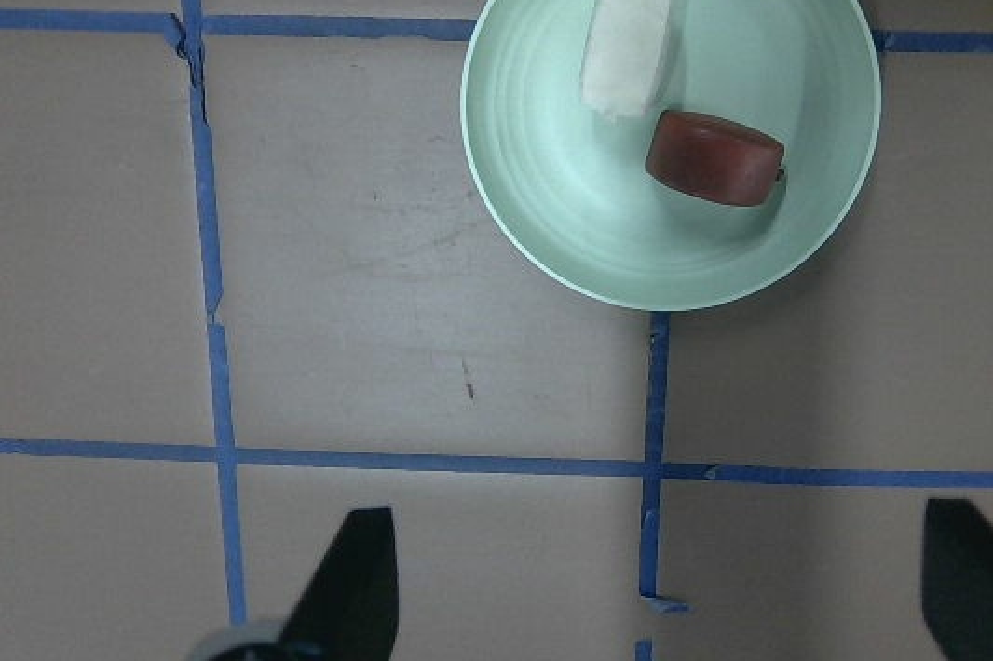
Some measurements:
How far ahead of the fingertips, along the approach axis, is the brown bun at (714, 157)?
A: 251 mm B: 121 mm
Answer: A
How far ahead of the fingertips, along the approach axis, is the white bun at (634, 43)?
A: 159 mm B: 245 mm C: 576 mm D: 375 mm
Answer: B
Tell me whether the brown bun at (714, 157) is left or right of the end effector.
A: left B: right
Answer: B
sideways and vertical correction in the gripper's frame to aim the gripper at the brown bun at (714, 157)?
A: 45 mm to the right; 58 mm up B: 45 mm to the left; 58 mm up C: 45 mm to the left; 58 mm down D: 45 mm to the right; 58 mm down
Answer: A
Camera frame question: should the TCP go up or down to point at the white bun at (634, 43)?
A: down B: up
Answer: B
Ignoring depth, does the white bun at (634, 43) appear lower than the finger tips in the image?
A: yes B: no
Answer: B
